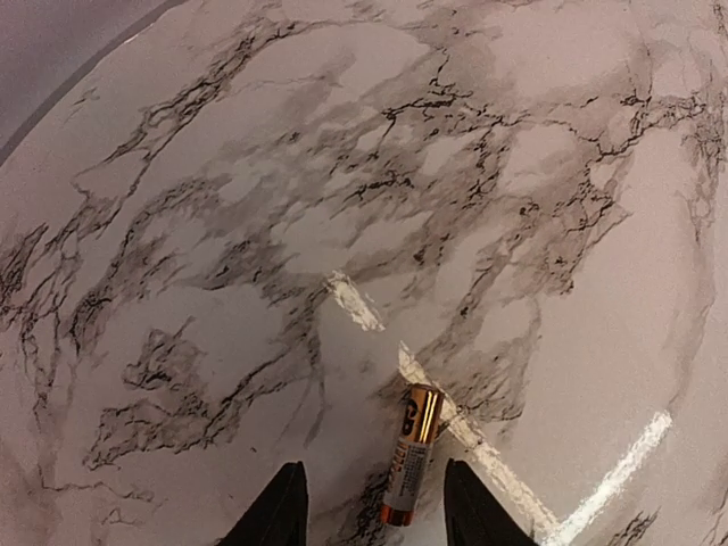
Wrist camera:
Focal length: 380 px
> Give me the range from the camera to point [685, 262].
Its depth is about 12.2 centimeters.
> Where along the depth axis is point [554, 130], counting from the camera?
About 13.2 centimeters.
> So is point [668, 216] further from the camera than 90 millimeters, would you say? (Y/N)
Y
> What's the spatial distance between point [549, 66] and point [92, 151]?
That's roughly 20.5 centimeters.
